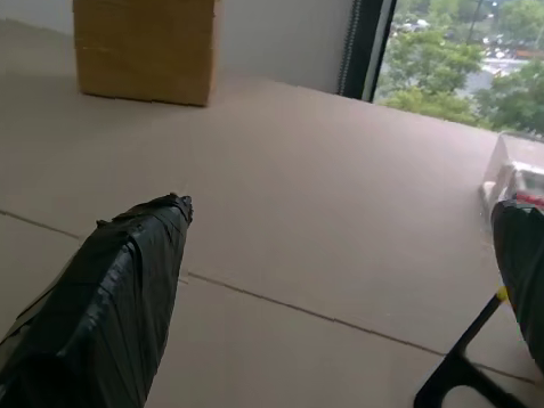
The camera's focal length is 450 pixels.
1. What is the distance between the spot at pixel (310, 171) and the spot at pixel (538, 350), measured point to point (centimeters)? No need to be exact.
33
2. depth from camera for the spot at pixel (193, 288)
Give it in centimeters. No need to be exact.
27
3. Report the depth value at the spot at pixel (359, 399). Give it in centimeters. No need to be exact.
22
4. the spot at pixel (310, 171) vs the spot at pixel (536, 300), which is further away
spot at pixel (310, 171)
5. What's the depth of the spot at pixel (538, 350) in this frame (centimeters)? No need to be exact.
8
6. Can you tell how far the spot at pixel (135, 325) is from the camera (centimeters)? No need to be exact.
7
